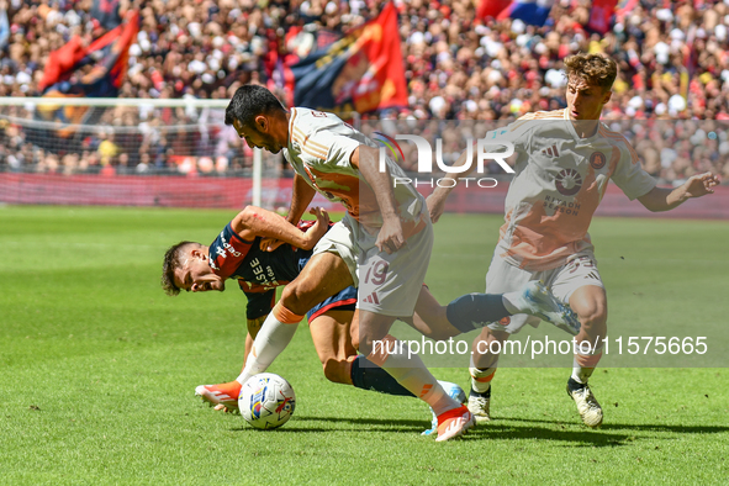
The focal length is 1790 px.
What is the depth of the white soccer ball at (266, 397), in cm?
881.2
